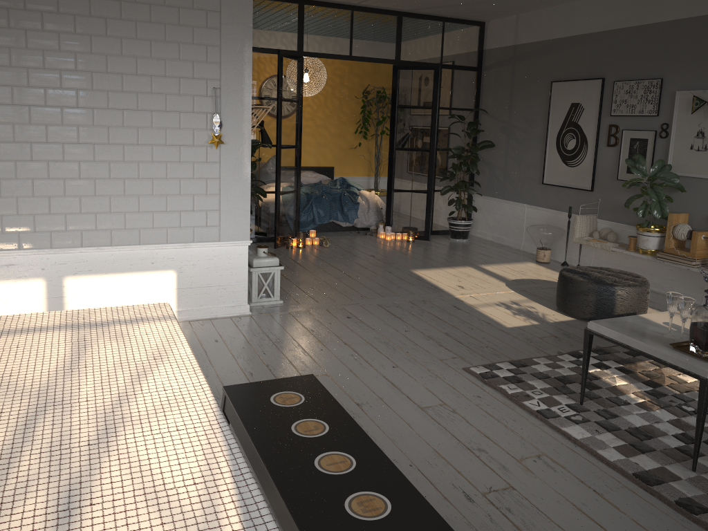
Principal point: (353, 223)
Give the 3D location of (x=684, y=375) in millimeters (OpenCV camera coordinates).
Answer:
(2111, 971, 3904)

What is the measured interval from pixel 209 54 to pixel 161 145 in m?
0.74

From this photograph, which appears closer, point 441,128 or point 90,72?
point 90,72

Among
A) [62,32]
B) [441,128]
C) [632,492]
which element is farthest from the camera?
[441,128]

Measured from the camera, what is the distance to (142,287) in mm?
4498

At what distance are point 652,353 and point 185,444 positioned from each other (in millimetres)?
2426

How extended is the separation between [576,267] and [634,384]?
1.81m

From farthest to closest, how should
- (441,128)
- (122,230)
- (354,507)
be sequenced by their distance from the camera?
(441,128)
(122,230)
(354,507)

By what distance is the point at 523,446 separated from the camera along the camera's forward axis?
117 inches

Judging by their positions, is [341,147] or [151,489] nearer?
[151,489]

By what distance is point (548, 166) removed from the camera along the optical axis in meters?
7.43

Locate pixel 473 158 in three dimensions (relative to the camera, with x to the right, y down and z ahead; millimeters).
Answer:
(1554, -847, 7970)

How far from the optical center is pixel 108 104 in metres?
4.18

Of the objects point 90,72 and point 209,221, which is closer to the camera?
point 90,72

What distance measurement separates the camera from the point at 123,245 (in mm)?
4377

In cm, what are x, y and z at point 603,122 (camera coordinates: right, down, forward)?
(272, -111, 666)

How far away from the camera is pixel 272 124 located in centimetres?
754

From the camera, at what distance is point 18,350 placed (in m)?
1.90

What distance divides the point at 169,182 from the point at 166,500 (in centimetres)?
349

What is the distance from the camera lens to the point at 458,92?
8.54 m

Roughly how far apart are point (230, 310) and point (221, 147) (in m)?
1.27

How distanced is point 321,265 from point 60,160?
3.09 m

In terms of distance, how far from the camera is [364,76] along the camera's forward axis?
35.4 feet
